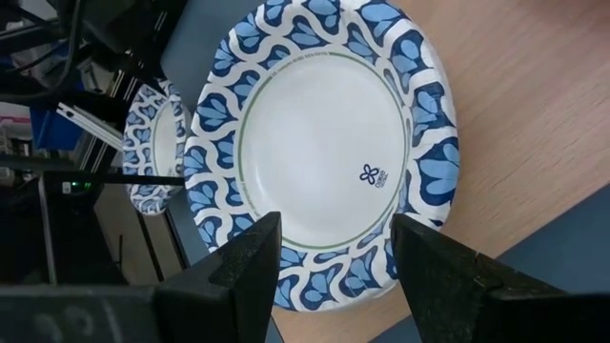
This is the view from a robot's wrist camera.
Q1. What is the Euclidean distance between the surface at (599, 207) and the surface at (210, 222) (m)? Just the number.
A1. 0.223

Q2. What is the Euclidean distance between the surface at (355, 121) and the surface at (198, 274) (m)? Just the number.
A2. 0.148

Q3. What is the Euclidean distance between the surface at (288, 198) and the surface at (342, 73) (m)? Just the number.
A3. 0.092

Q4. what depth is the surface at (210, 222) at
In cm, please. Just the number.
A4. 21.6

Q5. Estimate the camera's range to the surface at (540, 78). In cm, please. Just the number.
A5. 14.8

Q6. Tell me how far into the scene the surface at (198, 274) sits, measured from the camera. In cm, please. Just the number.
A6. 6.3

